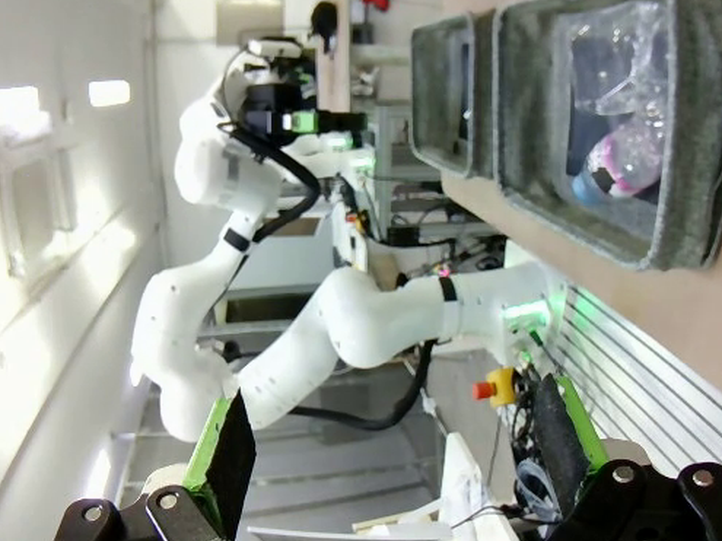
the point at (x=406, y=178) depth (from camera) - 2.32m
the point at (x=88, y=110) distance from lens - 3.51m
camera depth of the point at (x=477, y=486) - 1.01m
